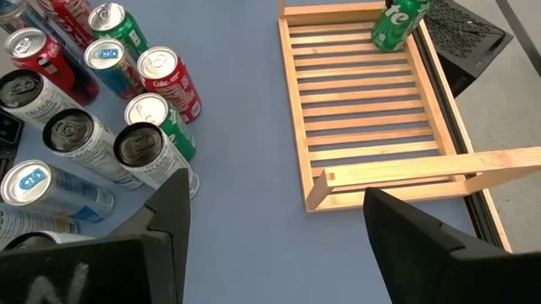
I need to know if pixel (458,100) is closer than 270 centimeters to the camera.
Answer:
Yes.
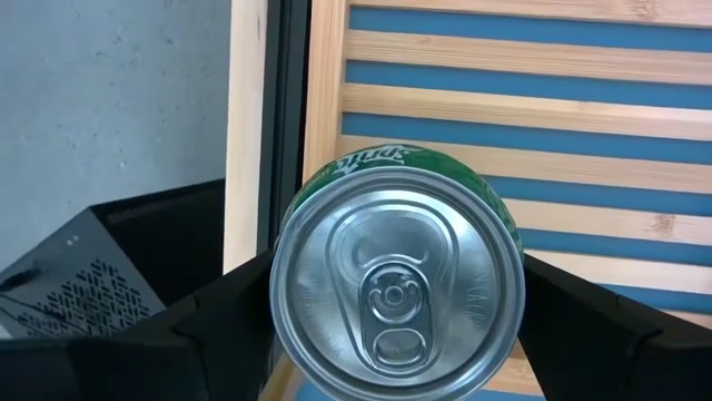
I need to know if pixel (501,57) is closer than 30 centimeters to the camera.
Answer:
Yes.
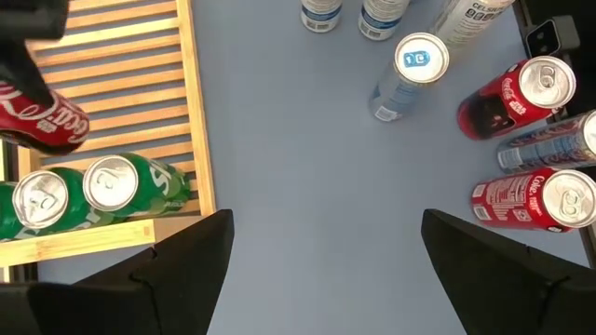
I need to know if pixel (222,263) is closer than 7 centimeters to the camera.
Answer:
No.
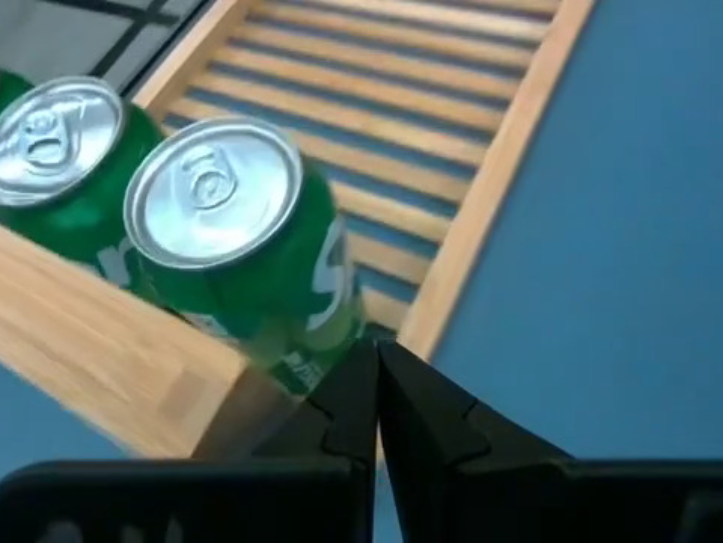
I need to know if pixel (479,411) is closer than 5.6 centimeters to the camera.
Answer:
No.
